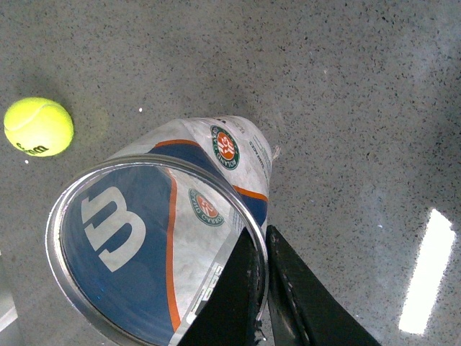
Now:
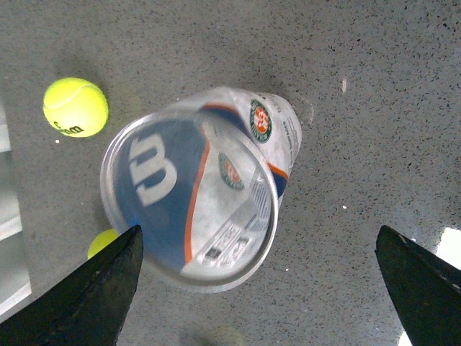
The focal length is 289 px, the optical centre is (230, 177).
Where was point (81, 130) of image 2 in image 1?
[46, 149]
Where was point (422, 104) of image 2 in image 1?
[372, 95]
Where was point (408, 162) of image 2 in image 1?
[366, 152]
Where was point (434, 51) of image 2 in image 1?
[377, 44]
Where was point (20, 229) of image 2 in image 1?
[0, 254]
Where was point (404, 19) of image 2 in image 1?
[346, 15]
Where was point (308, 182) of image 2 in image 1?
[274, 179]
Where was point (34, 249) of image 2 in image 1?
[16, 272]
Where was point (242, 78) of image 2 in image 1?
[200, 84]
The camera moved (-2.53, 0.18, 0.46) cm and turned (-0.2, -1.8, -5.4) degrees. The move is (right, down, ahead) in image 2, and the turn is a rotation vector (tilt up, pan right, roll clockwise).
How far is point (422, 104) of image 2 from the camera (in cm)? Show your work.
In image 1: (372, 95)
Lens distortion: small
With the camera's turn undone = (372, 95) rotated by (0.2, 1.8, 5.4) degrees = (391, 107)
Shift in x = 391 - 422 = -31 px
Pixels from centre = 391 - 230 = 161 px
Depth = (focal length * move right - pixels from centre * move ahead) / shift = (289 * (-2.53) - 161 * 0.46) / (-31) = (-731.17 - 74.06) / (-31) = -805.23 / (-31) = 26.0 cm
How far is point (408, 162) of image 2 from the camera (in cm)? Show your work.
In image 1: (366, 152)
Lens distortion: small
With the camera's turn undone = (366, 152) rotated by (0.2, 1.8, 5.4) degrees = (379, 164)
Shift in x = 379 - 408 = -29 px
Pixels from centre = 379 - 230 = 149 px
Depth = (focal length * move right - pixels from centre * move ahead) / shift = (289 * (-2.53) - 149 * 0.46) / (-29) = (-731.17 - 68.54) / (-29) = -799.71 / (-29) = 27.6 cm
